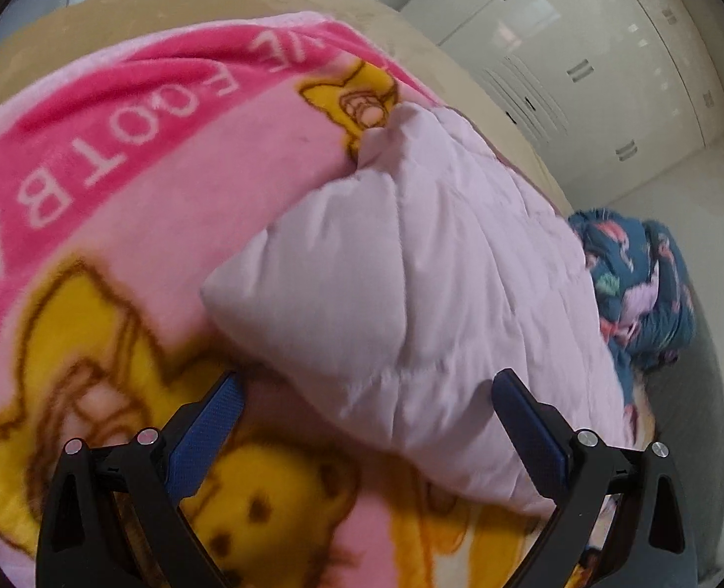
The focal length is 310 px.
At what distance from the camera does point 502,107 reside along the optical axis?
1.865 metres

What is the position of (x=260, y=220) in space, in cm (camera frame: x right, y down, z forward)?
(-6.3, -4.5, 17.8)

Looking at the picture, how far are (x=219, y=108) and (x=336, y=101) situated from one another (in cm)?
13.6

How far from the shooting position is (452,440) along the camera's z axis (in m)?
0.109

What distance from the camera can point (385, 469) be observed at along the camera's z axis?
16.9 cm

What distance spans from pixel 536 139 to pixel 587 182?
631 mm

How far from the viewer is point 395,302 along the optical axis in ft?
0.300

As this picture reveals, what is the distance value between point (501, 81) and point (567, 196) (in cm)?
119.8

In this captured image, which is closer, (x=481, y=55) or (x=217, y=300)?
(x=217, y=300)

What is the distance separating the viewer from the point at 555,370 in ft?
0.440

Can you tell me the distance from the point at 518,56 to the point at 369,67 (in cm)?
219.0

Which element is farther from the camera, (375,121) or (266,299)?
(375,121)

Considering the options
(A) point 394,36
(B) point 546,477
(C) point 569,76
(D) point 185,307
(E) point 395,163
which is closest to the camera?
(B) point 546,477

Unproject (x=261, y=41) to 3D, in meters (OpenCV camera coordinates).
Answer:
(-0.097, -0.239, 0.203)

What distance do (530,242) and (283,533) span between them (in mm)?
233

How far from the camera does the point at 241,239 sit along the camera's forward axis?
0.545 ft

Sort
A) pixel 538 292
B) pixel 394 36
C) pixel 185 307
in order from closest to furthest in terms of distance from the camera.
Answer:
1. pixel 185 307
2. pixel 538 292
3. pixel 394 36

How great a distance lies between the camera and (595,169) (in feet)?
6.200

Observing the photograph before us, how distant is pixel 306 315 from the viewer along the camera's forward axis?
85 millimetres

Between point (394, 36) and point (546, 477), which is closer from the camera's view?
point (546, 477)

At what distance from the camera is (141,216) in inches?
5.08

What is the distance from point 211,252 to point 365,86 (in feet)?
0.936

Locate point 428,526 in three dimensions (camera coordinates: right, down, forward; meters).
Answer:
(0.047, 0.168, 0.169)
